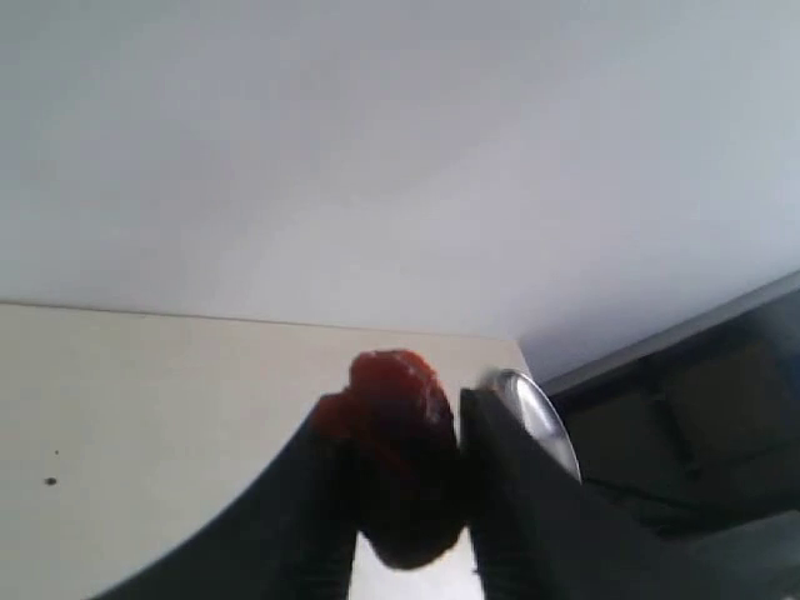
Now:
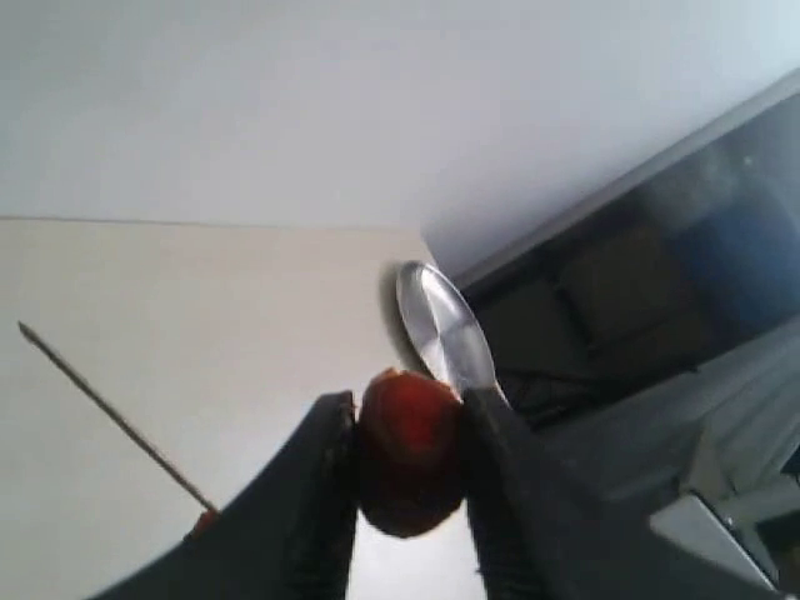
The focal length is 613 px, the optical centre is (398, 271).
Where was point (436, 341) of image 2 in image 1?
hidden
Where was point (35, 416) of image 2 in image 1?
[211, 479]
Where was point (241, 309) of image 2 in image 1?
hidden
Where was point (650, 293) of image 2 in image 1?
[762, 417]
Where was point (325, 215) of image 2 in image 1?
[435, 324]
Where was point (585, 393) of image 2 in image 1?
[682, 518]
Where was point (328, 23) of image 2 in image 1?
[461, 194]
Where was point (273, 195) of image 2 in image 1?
[396, 308]
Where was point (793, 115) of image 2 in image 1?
out of view
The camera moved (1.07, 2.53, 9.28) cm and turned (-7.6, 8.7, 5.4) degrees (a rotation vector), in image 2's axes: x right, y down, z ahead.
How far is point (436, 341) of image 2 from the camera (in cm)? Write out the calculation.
Same point in image 1: hidden, so can't triangulate
Estimated depth ~ 76.5 cm
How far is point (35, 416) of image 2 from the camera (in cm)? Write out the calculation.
Same point in image 1: (211, 479)
Lens distortion: small
Corrected for the turn = (211, 479) rotated by (7.6, -8.7, -5.4) degrees = (131, 422)
Shift in x = 131 - 35 = 96 px
Pixels from centre = 131 - 398 = -267 px
Depth = (focal length * move right - pixels from centre * move ahead) / shift = (613 * 1.07 - (-267) * 9.28) / 96 = (655.91 - (-2477.76)) / 96 = 3133.67 / 96 = 32.6 cm
